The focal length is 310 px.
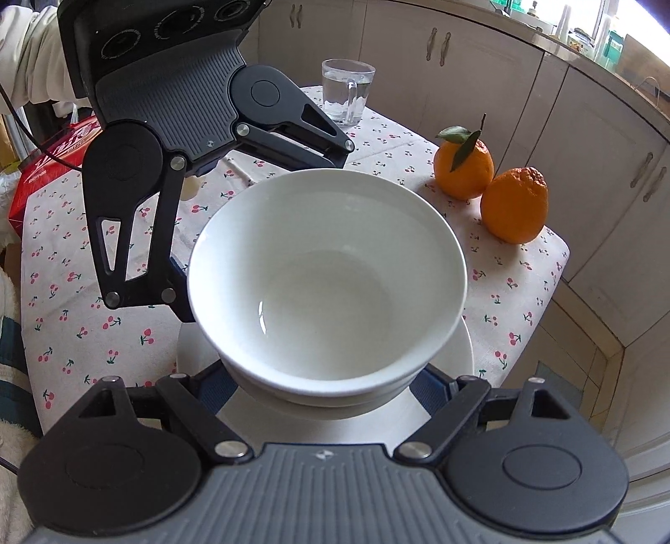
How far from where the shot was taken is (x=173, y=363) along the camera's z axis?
0.21 metres

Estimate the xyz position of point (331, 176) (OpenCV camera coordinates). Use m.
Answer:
(0.003, -0.053, 0.143)

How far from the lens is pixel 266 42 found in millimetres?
1435

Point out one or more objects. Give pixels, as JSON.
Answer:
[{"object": "red box", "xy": [50, 166]}]

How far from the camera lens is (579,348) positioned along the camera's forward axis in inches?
33.88

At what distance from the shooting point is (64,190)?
31.8 cm

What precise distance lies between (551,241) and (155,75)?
1.479 ft

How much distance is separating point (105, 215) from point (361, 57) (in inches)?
55.53

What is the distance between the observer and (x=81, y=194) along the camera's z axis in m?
0.31

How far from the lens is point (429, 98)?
99.7 cm

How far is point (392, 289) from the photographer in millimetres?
145

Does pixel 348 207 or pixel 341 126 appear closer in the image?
pixel 348 207

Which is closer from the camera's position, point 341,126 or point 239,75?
point 239,75

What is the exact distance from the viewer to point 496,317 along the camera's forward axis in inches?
10.19

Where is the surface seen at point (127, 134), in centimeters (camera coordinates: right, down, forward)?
(-9.3, -7.3, 11.3)

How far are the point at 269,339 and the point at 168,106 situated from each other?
12.6cm

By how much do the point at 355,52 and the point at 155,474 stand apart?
1.52 m
